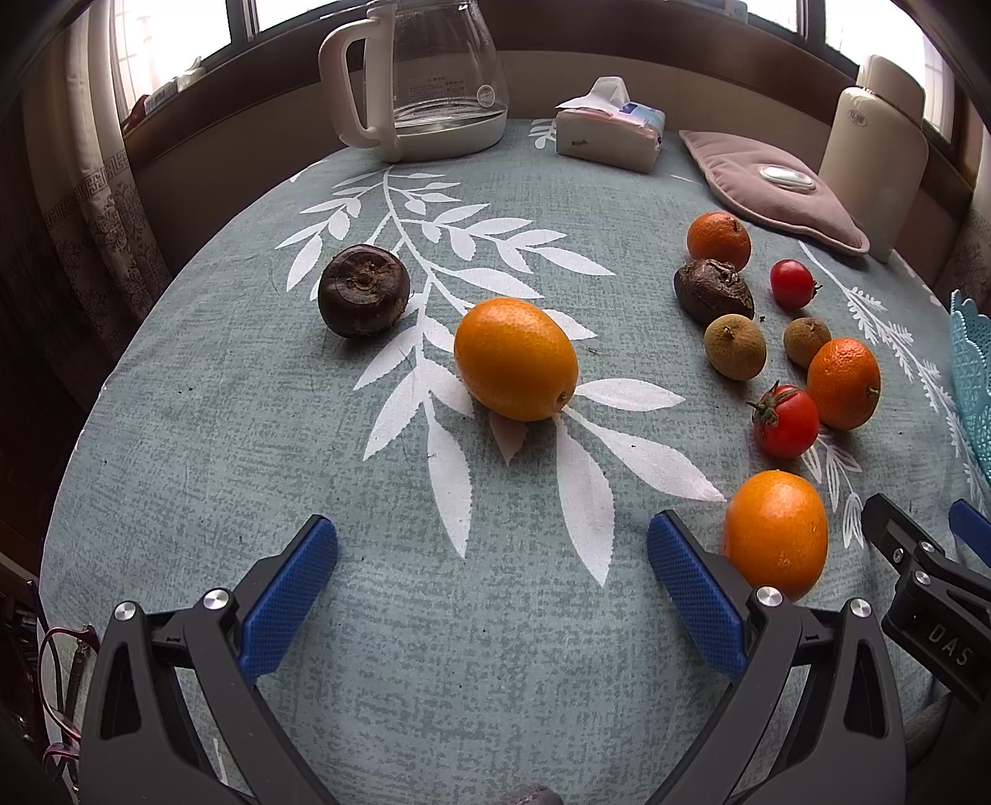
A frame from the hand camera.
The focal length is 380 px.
Width across the small orange at (518, 361), please. Measure in cm. Roughly is fine. Answer: 4 cm
how far is the dark purple fruit at (363, 295) from the small orange at (518, 361) in real life
Measure in cm. Roughly is fine. Answer: 8 cm
Camera-wise, the dark purple fruit at (363, 295) or the small orange at (518, 361), which is closer? Answer: The small orange
